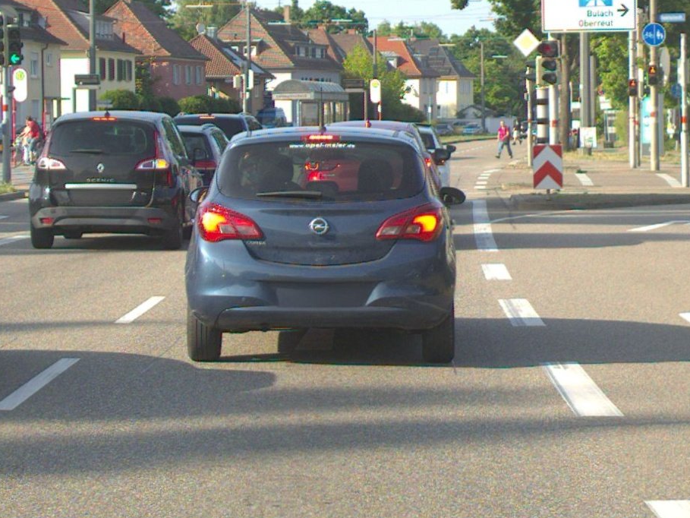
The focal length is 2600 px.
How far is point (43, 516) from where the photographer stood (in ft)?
33.0

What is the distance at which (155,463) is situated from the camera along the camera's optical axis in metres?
11.8

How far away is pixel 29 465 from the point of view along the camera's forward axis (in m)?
11.6

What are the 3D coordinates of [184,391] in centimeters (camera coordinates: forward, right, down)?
(1481, -91, 75)

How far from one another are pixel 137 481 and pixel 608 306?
11131mm

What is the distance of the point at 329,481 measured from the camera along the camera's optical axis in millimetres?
11014

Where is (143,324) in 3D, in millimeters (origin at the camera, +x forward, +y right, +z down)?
(19453, -1505, 489)

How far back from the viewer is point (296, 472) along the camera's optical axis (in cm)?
1148

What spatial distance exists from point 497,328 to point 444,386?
443 cm

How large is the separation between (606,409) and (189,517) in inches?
176

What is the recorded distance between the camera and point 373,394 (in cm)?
1465

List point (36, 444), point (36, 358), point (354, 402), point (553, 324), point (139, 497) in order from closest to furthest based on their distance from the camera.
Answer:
point (139, 497)
point (36, 444)
point (354, 402)
point (36, 358)
point (553, 324)

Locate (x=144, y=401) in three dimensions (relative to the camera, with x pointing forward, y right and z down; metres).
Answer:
(14.26, -1.10, 0.77)

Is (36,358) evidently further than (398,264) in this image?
Yes

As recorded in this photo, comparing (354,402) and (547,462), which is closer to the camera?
(547,462)

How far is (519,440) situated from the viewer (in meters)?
12.6

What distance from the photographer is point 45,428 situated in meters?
13.0

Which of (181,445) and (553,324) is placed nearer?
(181,445)

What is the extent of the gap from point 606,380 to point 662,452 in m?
3.22

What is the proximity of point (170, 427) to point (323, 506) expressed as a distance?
284 centimetres

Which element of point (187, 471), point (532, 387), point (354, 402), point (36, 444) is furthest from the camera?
point (532, 387)

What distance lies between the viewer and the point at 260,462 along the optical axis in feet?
38.2

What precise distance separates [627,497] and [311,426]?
273cm
